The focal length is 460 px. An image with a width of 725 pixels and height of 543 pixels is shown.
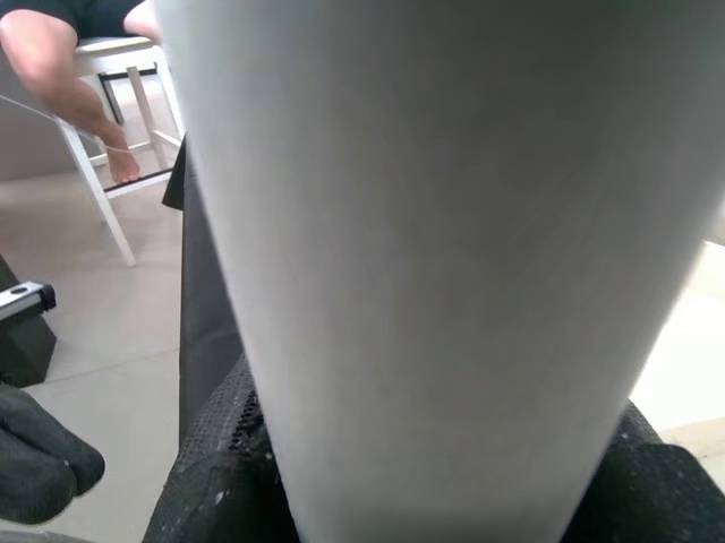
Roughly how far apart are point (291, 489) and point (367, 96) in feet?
0.163

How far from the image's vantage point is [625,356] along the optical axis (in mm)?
54

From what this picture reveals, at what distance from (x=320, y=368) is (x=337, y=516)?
21 mm

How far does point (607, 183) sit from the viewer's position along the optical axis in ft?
0.139

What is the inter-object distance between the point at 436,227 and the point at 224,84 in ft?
0.079

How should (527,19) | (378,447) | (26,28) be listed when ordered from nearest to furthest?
(527,19) < (378,447) < (26,28)

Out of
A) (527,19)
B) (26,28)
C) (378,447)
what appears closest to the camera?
(527,19)

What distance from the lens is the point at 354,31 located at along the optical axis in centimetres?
3.8

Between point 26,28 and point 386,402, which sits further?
point 26,28

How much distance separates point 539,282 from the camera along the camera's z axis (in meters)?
0.046

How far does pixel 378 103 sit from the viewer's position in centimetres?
4.1

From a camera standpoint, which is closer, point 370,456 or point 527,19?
point 527,19

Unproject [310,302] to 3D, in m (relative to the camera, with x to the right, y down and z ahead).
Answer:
(-0.006, 0.004, 0.051)

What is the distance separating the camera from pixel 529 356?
0.050m

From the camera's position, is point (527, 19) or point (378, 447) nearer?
point (527, 19)

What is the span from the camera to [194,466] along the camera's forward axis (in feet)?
0.198

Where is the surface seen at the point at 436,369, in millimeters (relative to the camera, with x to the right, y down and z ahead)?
(8, 11, 52)

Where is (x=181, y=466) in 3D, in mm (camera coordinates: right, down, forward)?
(-24, 26, 61)

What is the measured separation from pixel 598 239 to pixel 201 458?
5.5 centimetres

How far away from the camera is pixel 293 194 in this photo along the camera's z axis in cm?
4.6

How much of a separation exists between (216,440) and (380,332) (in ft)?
0.096

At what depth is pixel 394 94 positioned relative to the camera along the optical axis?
4.0 cm

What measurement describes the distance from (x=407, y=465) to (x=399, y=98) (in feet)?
0.145
